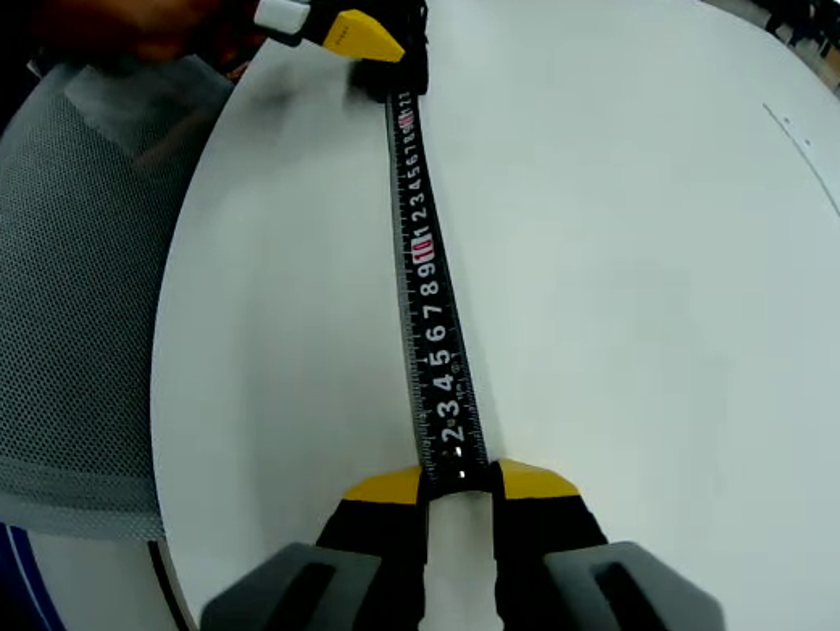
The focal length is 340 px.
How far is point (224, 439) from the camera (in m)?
0.13
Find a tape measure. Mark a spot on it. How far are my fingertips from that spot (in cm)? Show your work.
Where the fingertips would meet: pixel (474, 463), depth ≈ 12.5 cm
Tape measure: pixel (449, 434), depth ≈ 12.0 cm
Forward = object depth − fingertip depth = 12.0 − 12.5 = -0.5 cm
Right of the fingertips ≈ -1.0 cm
Down from the fingertips ≈ -1.5 cm
Straight-line distance = √(forward² + right² + down²) = √((-0.5)² + (-1.0)² + (-1.5)²) = 1.9 cm
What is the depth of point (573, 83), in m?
0.21
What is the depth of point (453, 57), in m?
0.23
